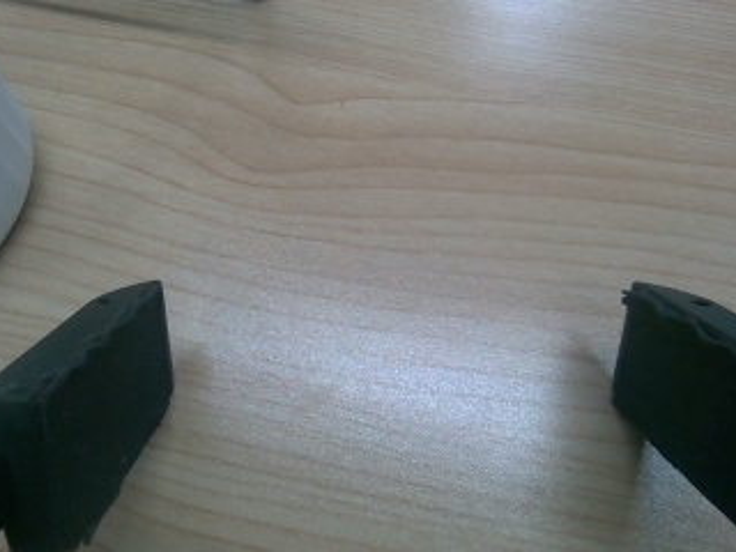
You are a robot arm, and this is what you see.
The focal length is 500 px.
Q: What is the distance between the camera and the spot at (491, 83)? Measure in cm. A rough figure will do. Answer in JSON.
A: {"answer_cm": 14}
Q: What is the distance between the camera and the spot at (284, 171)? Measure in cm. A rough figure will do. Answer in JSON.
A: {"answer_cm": 13}
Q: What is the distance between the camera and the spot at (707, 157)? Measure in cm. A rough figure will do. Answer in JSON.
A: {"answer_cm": 13}
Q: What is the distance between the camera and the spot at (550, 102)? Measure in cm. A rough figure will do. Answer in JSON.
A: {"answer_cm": 14}
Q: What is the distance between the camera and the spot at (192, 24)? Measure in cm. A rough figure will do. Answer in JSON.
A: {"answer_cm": 15}
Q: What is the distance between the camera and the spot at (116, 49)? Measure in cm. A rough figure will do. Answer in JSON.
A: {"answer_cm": 14}
